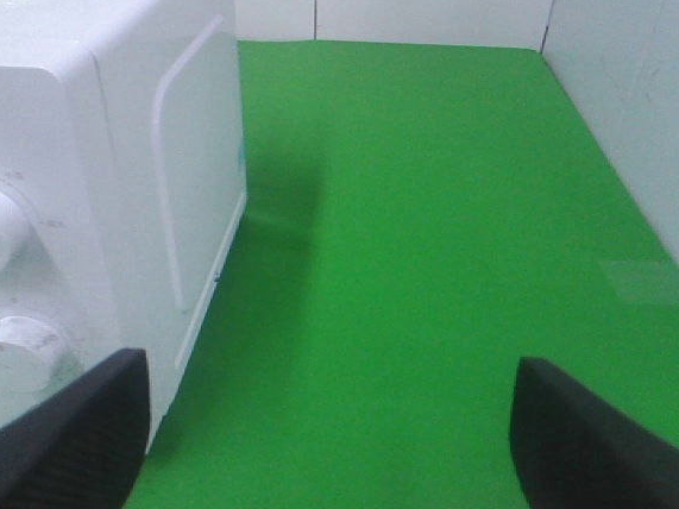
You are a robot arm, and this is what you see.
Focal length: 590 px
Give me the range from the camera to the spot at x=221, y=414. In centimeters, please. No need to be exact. Close to 40cm.
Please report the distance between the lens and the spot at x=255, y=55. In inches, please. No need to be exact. Its depth is about 37in.
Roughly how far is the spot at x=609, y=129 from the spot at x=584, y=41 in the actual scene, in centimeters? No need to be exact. Roughly 16cm.
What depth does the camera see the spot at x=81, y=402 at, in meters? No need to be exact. The depth is 0.09m.
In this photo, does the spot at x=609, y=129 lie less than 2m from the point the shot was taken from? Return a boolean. true
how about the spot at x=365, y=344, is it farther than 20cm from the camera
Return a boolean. true
